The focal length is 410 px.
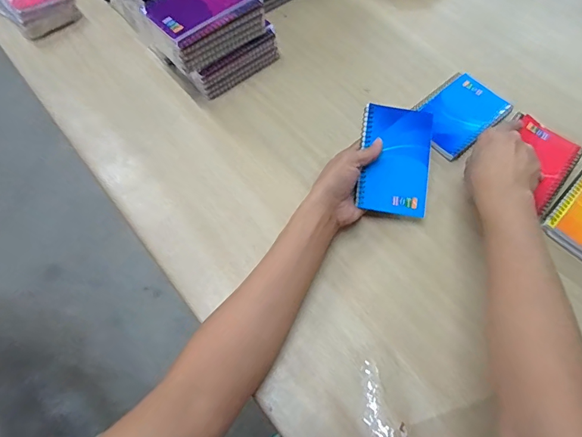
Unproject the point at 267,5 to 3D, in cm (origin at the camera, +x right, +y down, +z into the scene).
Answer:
(-3.9, -35.9, 68.2)

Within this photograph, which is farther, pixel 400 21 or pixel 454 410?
pixel 400 21

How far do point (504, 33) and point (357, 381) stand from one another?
0.615 metres

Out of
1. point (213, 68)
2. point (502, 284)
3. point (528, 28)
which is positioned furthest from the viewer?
point (528, 28)

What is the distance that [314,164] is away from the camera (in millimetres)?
537

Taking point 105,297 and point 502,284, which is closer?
point 502,284

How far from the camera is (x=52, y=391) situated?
1.314m

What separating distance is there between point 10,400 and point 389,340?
4.582 feet

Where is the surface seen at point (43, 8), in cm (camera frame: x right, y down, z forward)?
(-38.7, -33.2, 65.8)

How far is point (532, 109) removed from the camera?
611 millimetres

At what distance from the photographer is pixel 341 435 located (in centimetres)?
40.5

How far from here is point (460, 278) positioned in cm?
45.6

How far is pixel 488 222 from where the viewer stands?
37.8cm

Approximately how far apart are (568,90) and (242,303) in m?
0.593

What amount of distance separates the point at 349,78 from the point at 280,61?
112 millimetres

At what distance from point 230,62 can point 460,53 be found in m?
0.382

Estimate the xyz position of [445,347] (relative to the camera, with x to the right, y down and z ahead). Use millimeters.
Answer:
(163, 134, 431)

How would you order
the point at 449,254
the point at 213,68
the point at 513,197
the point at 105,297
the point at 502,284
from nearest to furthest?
the point at 502,284 → the point at 513,197 → the point at 449,254 → the point at 213,68 → the point at 105,297

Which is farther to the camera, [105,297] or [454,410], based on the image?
[105,297]

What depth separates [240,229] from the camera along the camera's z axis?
503mm

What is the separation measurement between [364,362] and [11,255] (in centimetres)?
176.6

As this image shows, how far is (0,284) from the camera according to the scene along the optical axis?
1.687 meters

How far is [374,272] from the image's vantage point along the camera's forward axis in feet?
1.536
